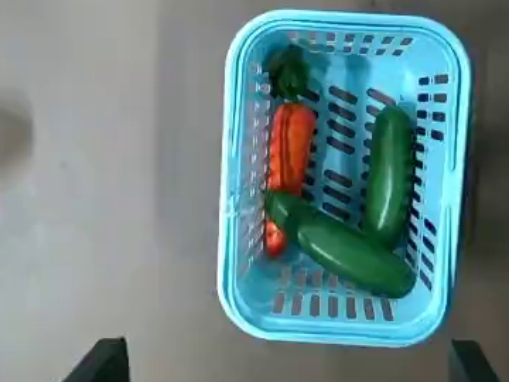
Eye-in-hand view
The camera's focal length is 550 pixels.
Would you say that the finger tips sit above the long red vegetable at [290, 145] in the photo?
Nope.
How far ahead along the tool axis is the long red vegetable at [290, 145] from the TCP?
40.7 cm in the pointing direction.
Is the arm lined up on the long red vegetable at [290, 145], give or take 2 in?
yep
